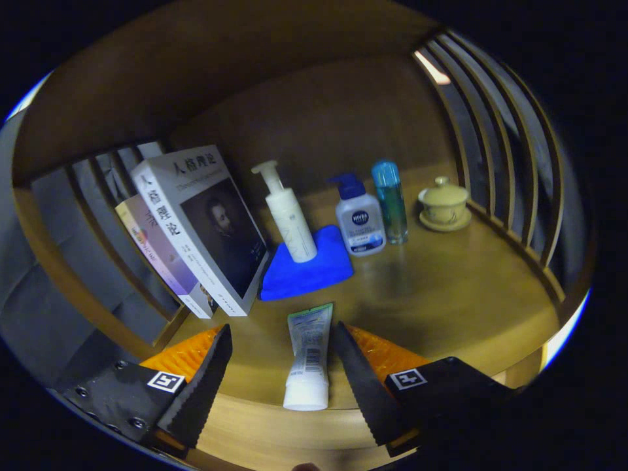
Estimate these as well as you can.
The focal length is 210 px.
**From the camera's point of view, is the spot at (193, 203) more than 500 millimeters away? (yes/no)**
No.

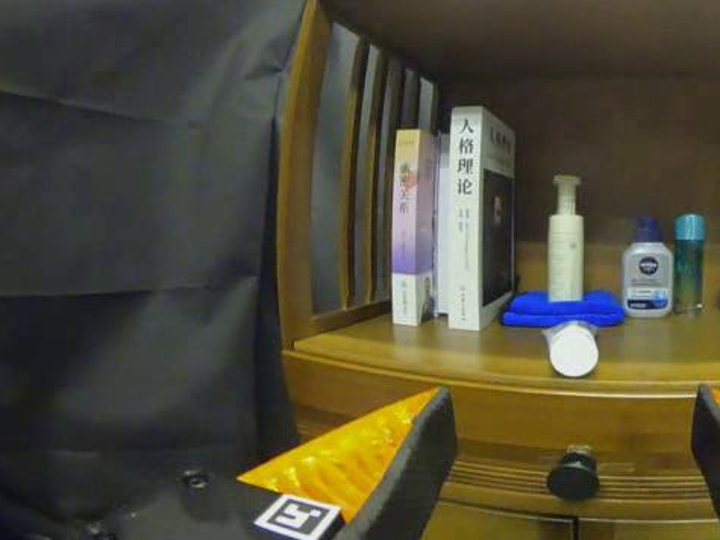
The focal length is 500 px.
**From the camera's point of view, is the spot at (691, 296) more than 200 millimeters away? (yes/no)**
Yes.

